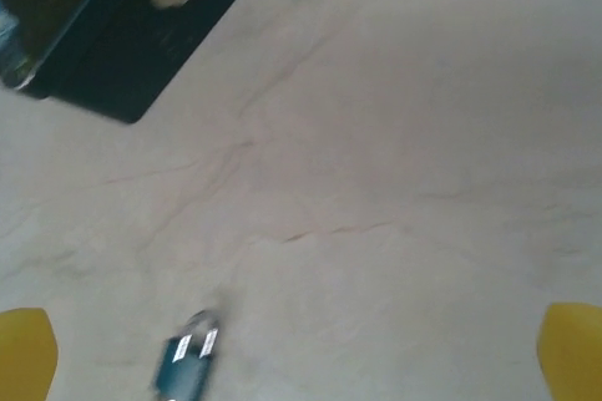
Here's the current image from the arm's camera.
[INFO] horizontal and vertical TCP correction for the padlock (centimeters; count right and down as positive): [-5.0, +12.4]
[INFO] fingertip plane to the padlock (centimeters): 8.9
